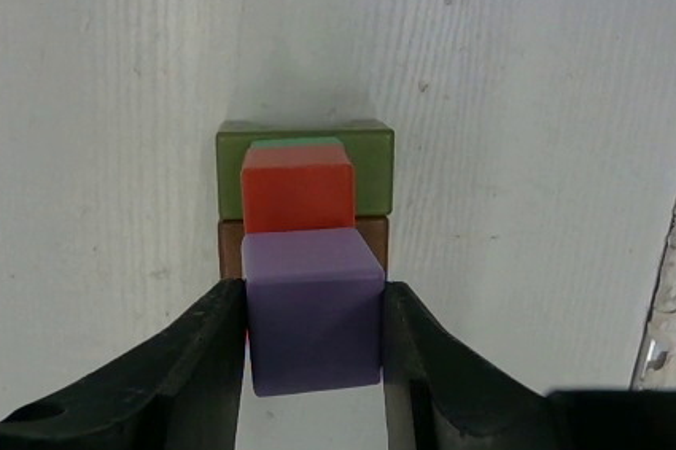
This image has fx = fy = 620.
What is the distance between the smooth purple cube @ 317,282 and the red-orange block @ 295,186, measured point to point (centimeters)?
Roughly 3.4 centimeters in a straight line.

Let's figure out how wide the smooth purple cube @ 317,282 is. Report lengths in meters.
My estimate is 0.030 meters.

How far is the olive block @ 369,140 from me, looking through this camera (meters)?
Depth: 0.207 meters.

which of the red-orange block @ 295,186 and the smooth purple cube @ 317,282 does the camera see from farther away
The red-orange block is further.

